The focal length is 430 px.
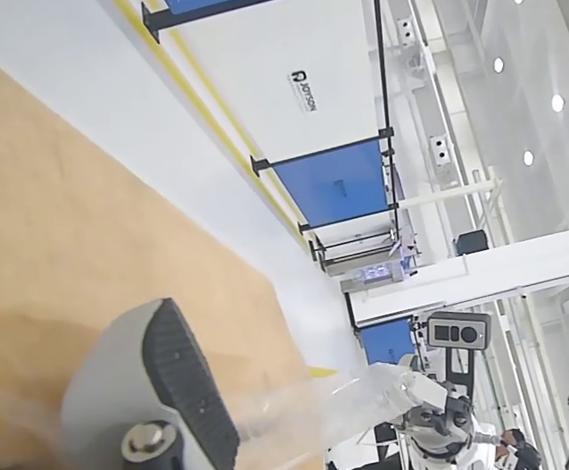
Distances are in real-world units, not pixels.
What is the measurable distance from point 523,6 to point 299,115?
770.8cm

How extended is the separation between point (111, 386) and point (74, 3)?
206.3 centimetres

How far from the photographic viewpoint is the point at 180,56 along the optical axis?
270.7 cm

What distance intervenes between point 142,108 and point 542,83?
8.414m

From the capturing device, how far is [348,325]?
645.9cm

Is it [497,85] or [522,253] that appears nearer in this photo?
[522,253]

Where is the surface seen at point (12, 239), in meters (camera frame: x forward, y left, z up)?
(0.146, 0.079, -0.002)

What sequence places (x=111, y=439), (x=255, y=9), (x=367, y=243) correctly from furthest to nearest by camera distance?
(x=367, y=243) → (x=255, y=9) → (x=111, y=439)

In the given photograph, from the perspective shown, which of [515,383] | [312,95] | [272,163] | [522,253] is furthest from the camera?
[515,383]

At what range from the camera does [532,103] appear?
314.49 inches

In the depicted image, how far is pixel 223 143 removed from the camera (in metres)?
3.173

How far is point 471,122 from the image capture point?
858.0 centimetres

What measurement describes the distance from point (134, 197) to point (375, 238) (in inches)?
212.78

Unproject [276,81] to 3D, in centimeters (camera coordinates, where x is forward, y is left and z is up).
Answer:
(290.8, 2.9, 93.9)

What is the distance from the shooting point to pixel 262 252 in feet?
11.211

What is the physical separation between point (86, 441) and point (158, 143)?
225.2cm

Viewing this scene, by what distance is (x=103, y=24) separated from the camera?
202.3 cm

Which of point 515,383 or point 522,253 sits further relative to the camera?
point 515,383

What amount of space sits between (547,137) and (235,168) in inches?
284.07

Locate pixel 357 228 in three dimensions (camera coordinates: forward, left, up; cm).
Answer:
(521.1, -87.6, 9.3)

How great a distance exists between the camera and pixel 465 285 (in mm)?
6555

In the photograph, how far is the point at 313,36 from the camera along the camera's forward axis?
2.597m

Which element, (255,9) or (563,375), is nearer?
(255,9)
